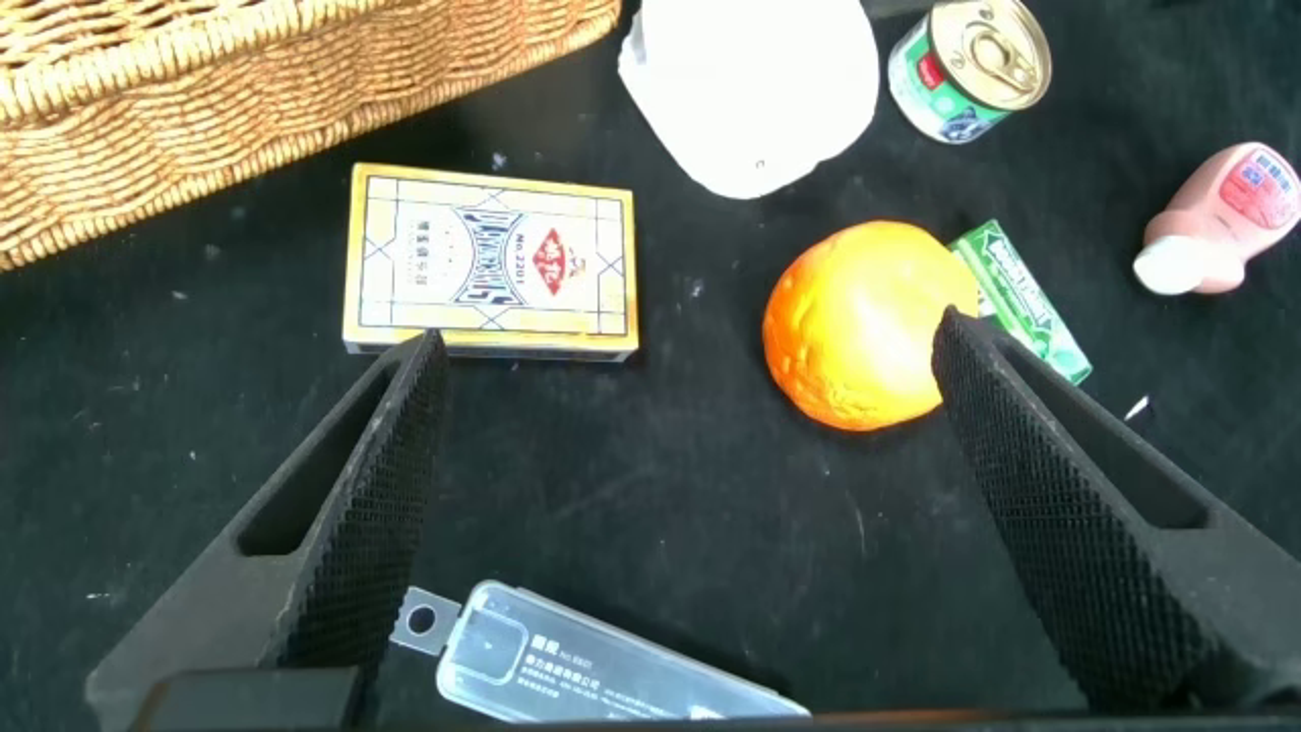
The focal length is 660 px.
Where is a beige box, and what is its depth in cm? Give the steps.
Location: (492, 261)
Endpoints: (346, 257), (635, 267)
Apparent size = √((635 - 346)² + (267 - 257)²) = 289 px
Real size ≈ 9.5 cm
Depth = focal length · real size / apparent size = 660 · 9.5 / 289 = 21.7 cm
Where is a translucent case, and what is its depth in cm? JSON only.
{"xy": [610, 661], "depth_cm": 20.6}
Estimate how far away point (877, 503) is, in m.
0.26
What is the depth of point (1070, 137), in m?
0.34
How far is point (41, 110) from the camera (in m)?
0.15
